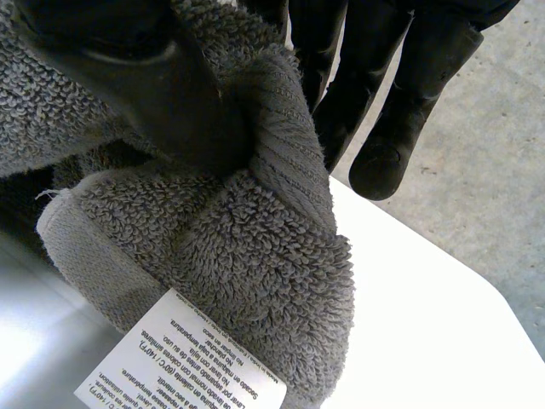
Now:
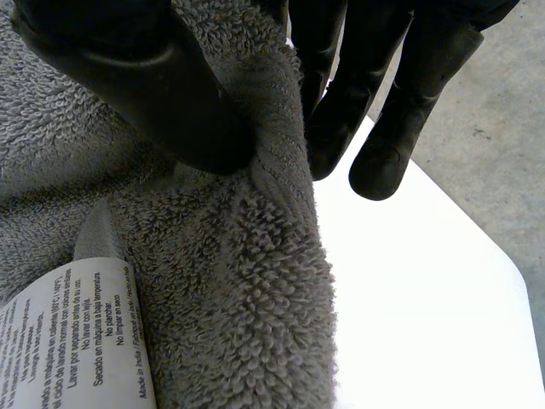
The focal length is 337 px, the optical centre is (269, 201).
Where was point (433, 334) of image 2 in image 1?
[456, 365]
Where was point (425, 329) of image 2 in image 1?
[447, 362]
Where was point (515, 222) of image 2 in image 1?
[477, 243]
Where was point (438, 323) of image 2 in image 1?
[455, 353]
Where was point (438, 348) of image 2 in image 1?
[465, 379]
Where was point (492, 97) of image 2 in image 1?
[428, 139]
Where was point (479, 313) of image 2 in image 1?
[483, 334]
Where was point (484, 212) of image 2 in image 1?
[449, 239]
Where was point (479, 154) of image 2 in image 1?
[430, 189]
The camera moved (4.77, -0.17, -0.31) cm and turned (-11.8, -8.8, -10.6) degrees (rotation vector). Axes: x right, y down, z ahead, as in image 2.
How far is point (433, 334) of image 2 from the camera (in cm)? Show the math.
Match in image 1: (456, 365)
Lens distortion: small
Without the rotation = (456, 365) rotated by (11.8, 8.8, 10.6) degrees = (481, 332)
Disparity in x = 481 − 433 = 48 px
Pixels from centre = 481 − 269 = 212 px
Depth = (focal length × move right − pixels from centre × move ahead) ÷ disparity = (337 × 4.77 − 212 × (-0.31)) ÷ 48 = (1607.49 − (-65.72)) ÷ 48 = 1673.21 ÷ 48 = 34.9 cm
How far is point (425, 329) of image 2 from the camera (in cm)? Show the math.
Match in image 1: (447, 362)
Lens distortion: small
Without the rotation = (447, 362) rotated by (11.8, 8.8, 10.6) degrees = (472, 327)
Disparity in x = 472 − 425 = 47 px
Pixels from centre = 472 − 269 = 203 px
Depth = (focal length × move right − pixels from centre × move ahead) ÷ disparity = (337 × 4.77 − 203 × (-0.31)) ÷ 47 = (1607.49 − (-62.93)) ÷ 47 = 1670.42 ÷ 47 = 35.5 cm
